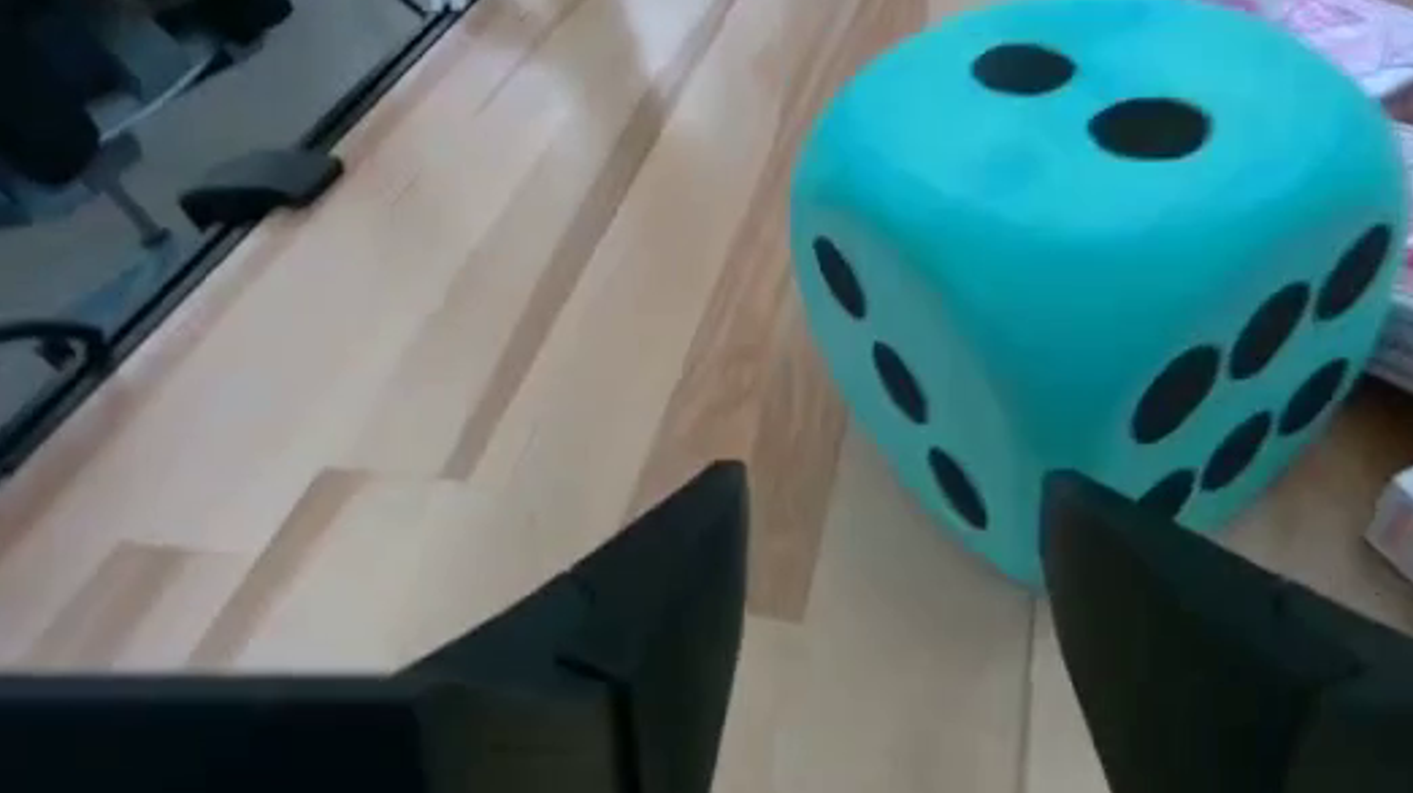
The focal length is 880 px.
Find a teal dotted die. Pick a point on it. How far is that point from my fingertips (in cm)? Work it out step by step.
Where the fingertips would meet: pixel (899, 501), depth: about 10.9 cm
Teal dotted die: pixel (1097, 209), depth: about 12.0 cm
Ahead = object depth - fingertip depth = 12.0 - 10.9 = 1.1 cm
Right of the fingertips: about 2.8 cm
Down from the fingertips: about -3.8 cm
Distance = sqrt(ahead^2 + right^2 + down^2) = sqrt(1.1^2 + 2.8^2 + (-3.8)^2) = 4.8 cm
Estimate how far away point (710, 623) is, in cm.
8.4
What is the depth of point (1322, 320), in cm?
13.8
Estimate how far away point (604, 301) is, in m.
0.250
